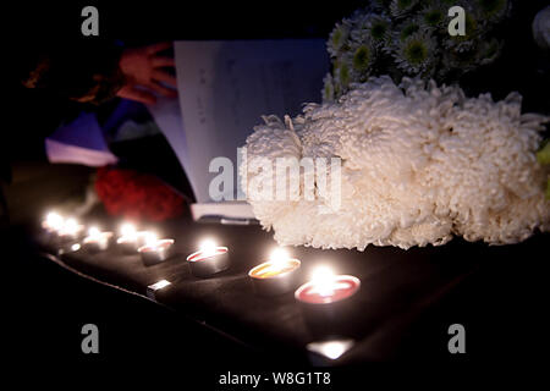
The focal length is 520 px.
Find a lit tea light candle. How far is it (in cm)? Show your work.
Pixel: (329, 303)
Edge pixels: (318, 269), (340, 334)
Apparent size = sqrt((340 - 318)^2 + (334 - 269)^2) = 69 px
True size: about 4.2 cm
Depth = focal length * true size / apparent size = 520 * 4.2 / 69 = 31.7 cm
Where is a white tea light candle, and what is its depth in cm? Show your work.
Pixel: (209, 259)
Edge pixels: (190, 266), (227, 251)
Apparent size = sqrt((227 - 190)^2 + (266 - 251)^2) = 40 px
True size: about 3.4 cm
Depth = focal length * true size / apparent size = 520 * 3.4 / 40 = 44.2 cm
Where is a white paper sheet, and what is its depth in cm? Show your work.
Pixel: (238, 95)
Edge pixels: (175, 149), (322, 39)
Apparent size = sqrt((322 - 175)^2 + (149 - 39)^2) = 184 px
True size: about 21.4 cm
Depth = focal length * true size / apparent size = 520 * 21.4 / 184 = 60.5 cm
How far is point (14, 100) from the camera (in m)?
0.682
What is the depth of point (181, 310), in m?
0.384
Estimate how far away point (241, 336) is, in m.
0.330
